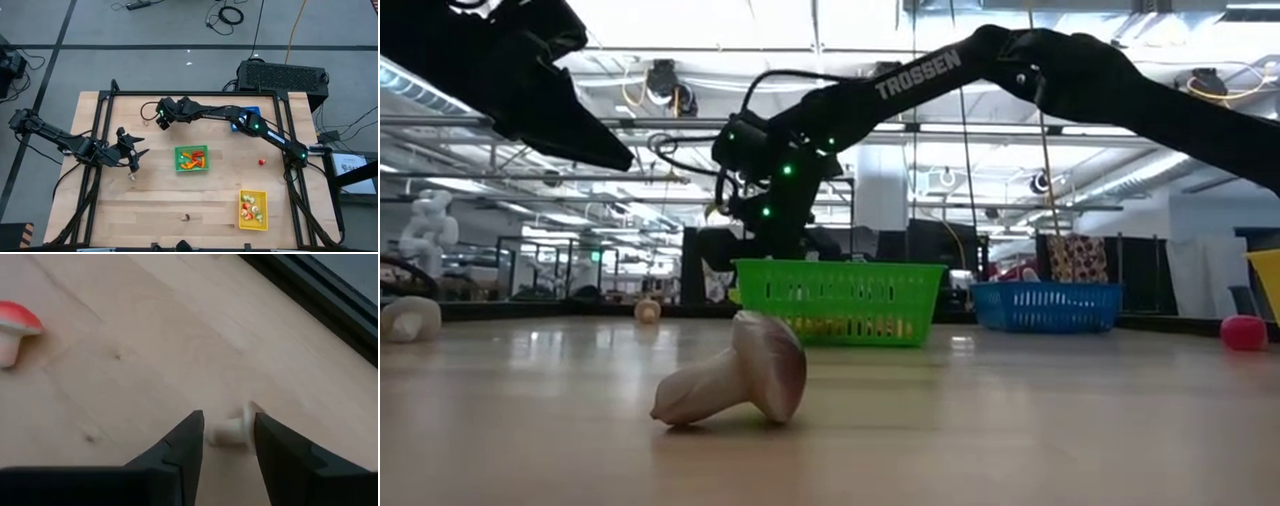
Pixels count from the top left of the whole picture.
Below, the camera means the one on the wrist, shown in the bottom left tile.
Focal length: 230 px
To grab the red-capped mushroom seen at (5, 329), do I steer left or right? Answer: Left
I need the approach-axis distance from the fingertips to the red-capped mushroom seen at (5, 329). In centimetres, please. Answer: 2.9 centimetres
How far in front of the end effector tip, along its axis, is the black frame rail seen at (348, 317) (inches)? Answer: 2.6 inches
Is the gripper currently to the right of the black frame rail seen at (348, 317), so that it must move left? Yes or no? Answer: No
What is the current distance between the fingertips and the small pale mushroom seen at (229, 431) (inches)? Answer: 1.0 inches
